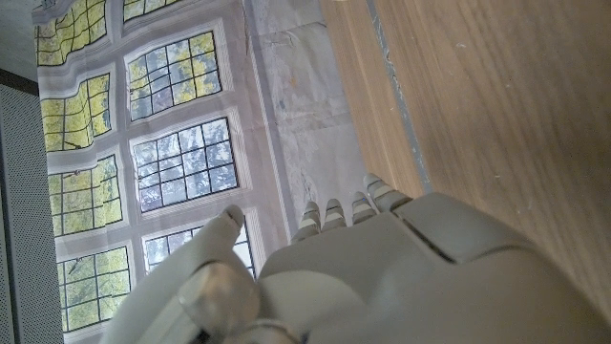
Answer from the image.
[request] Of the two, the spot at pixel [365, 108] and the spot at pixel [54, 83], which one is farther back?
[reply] The spot at pixel [54, 83]
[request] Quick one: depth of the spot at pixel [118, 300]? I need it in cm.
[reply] Roughly 54.9 centimeters
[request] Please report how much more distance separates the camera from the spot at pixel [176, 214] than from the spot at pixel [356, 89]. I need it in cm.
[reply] Roughly 11.9 centimeters
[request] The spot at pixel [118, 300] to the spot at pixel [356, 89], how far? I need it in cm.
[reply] Roughly 74.6 centimeters
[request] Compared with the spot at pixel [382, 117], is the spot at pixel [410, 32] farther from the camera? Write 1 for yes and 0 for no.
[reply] 0
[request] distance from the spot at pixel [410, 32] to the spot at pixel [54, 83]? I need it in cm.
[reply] Roughly 102.7 centimeters
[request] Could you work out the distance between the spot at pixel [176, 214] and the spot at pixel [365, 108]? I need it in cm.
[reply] Roughly 49.5 centimeters
